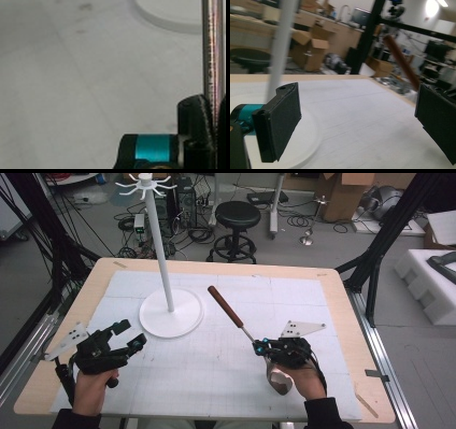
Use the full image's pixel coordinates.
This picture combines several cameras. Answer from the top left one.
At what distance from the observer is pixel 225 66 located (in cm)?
26.9

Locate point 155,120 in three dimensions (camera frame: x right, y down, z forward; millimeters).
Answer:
(34, 28, 250)

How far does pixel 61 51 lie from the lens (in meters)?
0.362

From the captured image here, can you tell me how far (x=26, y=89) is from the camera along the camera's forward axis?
330 millimetres

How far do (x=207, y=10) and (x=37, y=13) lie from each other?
0.378 m

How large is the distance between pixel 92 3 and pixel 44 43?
8.6cm

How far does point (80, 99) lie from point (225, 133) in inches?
8.41

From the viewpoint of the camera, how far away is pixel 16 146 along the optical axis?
277 millimetres

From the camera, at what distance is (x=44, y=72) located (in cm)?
34.4

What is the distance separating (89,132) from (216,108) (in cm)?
18.0

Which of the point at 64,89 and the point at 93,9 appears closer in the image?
the point at 64,89

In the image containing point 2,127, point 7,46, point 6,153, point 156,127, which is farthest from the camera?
point 7,46

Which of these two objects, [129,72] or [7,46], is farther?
[7,46]

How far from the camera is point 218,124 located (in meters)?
0.093

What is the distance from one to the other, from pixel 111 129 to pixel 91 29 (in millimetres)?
157

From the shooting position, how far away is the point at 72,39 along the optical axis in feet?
1.229

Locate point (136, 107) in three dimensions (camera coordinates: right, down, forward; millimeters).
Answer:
(20, 19, 266)

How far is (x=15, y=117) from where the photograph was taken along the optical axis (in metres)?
0.305

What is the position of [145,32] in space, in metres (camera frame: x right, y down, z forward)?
(0.035, -0.055, 0.343)

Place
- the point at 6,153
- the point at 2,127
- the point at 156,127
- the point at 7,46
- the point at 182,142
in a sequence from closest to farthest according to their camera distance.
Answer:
the point at 182,142 → the point at 156,127 → the point at 6,153 → the point at 2,127 → the point at 7,46

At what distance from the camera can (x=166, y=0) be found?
35.8cm

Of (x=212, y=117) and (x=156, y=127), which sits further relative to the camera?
(x=156, y=127)

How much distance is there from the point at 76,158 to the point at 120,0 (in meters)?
0.232
